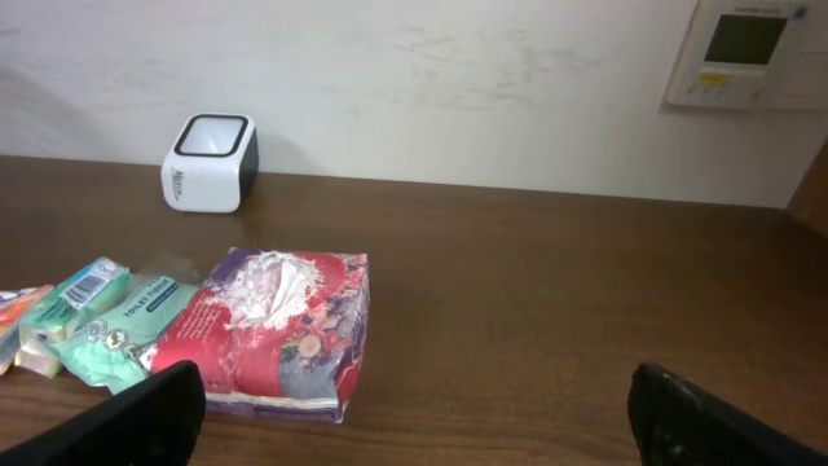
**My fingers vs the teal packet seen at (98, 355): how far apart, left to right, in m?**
About 0.195 m to the left, I think.

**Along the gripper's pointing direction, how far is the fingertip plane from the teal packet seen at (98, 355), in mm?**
Approximately 130 mm.

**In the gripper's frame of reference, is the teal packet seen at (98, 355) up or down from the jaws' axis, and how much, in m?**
It's 0.107 m down in the gripper's frame.

